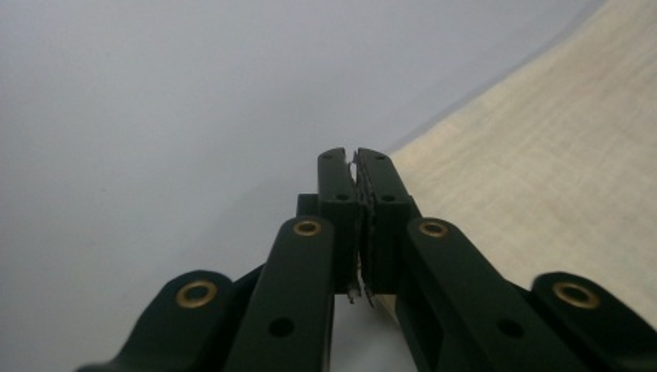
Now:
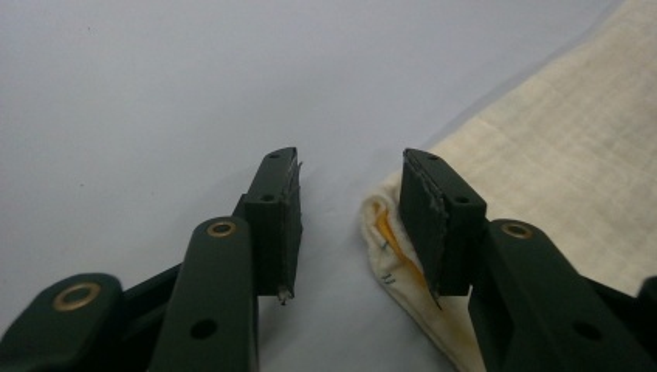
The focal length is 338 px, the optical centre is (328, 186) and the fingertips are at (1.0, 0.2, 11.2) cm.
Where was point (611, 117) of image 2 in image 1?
[569, 120]
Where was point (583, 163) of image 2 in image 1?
[539, 163]
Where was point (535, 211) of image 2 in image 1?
[490, 207]
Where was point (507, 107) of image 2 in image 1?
[471, 112]
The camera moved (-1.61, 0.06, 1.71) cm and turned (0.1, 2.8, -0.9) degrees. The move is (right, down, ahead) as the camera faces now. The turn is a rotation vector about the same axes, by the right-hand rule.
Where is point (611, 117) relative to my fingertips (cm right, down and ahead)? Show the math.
Same point in image 1: (569, 120)
Lens distortion: small
Corrected for the turn = (569, 120) rotated by (-0.1, -2.8, 0.9) degrees = (546, 126)
Parallax in x = 546 - 611 = -65 px
Pixels from centre = 546 - 328 = 218 px
Depth = (focal length * move right - pixels from centre * move ahead) / parallax = (338 * (-1.61) - 218 * 1.71) / (-65) = (-544.18 - 372.78) / (-65) = -916.96 / (-65) = 14.1 cm
Right of the camera = (x - centre x) * depth / focal length = (611 - 328) * 14.1 / 338 = 11.8 cm
Down from the camera = (y - centre y) * depth / focal length = (117 - 186) * 14.1 / 338 = -2.9 cm
Offset = (right, down, depth) - fingertips = (11.8, -2.9, 14.1) - (1.0, 0.2, 11.2) = (10.8, -3.1, 2.9) cm
Between the fingers? no
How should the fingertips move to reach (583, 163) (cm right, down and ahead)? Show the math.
Same point in image 1: (539, 163)
Lens distortion: small
Corrected for the turn = (539, 163) rotated by (-0.1, -2.8, 0.9) degrees = (517, 167)
Parallax in x = 517 - 583 = -66 px
Pixels from centre = 517 - 328 = 189 px
Depth = (focal length * move right - pixels from centre * move ahead) / parallax = (338 * (-1.61) - 189 * 1.71) / (-66) = (-544.18 - 323.19) / (-66) = -867.37 / (-66) = 13.1 cm
Right of the camera = (x - centre x) * depth / focal length = (583 - 328) * 13.1 / 338 = 9.9 cm
Down from the camera = (y - centre y) * depth / focal length = (163 - 186) * 13.1 / 338 = -0.9 cm
Offset = (right, down, depth) - fingertips = (9.9, -0.9, 13.1) - (1.0, 0.2, 11.2) = (8.9, -1.1, 1.9) cm
Between the fingers? no
